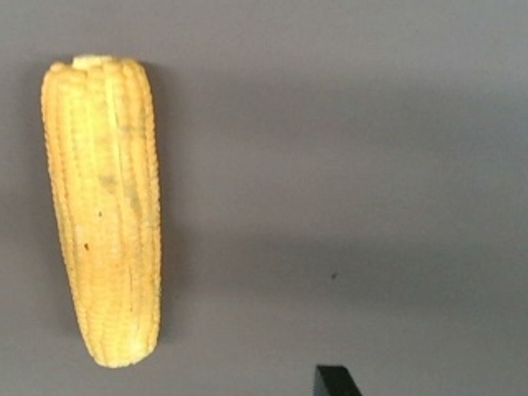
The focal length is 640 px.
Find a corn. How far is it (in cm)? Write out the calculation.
Position in the image: (104, 230)
Opposite edges: (93, 55), (121, 367)
Span in the image = sqrt((121 - 93)^2 + (367 - 55)^2) = 313 px
Actual span ≈ 15.6 cm
Depth = focal length * actual span / span in the image = 640 * 15.6 / 313 = 31.9 cm
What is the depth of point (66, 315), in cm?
36.0
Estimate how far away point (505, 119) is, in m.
0.33
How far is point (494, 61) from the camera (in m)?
0.32
